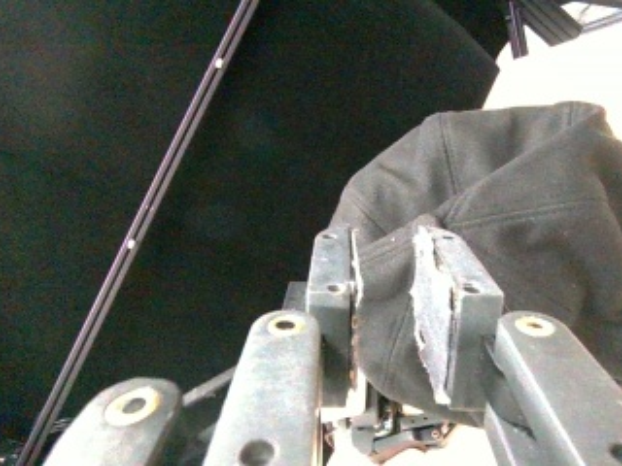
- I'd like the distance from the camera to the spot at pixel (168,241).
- 45.6 inches.
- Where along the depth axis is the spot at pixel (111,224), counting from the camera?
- 43.6 inches.
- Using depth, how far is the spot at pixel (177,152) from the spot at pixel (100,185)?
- 8.0 inches.
